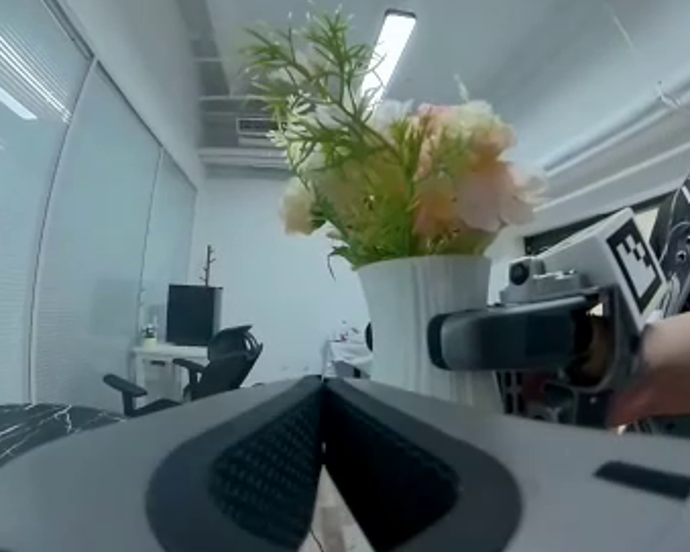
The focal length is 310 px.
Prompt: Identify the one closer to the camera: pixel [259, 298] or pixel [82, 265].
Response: Pixel [82, 265], I think.

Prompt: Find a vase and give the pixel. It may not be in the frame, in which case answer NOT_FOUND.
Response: [426, 312]

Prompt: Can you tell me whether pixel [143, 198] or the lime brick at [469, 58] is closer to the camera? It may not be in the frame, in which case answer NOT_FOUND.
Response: NOT_FOUND

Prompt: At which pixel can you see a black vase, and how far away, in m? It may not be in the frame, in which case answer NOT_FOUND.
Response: NOT_FOUND

